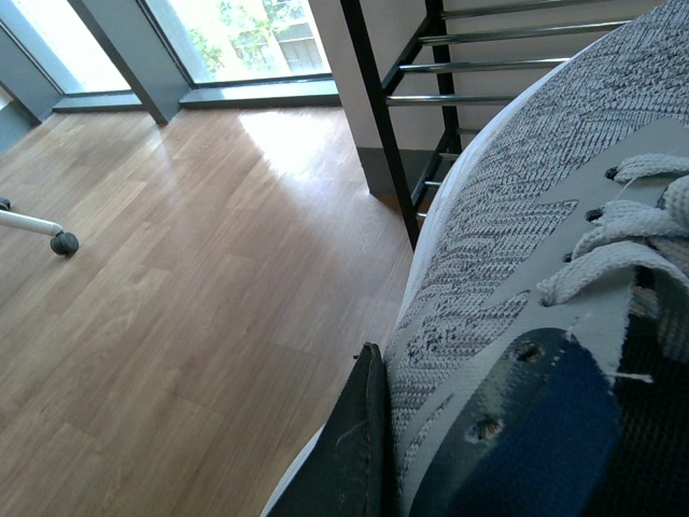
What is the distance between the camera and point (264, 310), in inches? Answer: 33.1 in.
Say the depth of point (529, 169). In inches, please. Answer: 4.2 in.
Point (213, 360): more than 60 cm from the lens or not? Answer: Yes.
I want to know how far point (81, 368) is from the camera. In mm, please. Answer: 898 mm.
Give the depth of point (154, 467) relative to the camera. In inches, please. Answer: 27.7 in.
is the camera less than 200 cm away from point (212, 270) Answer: Yes.
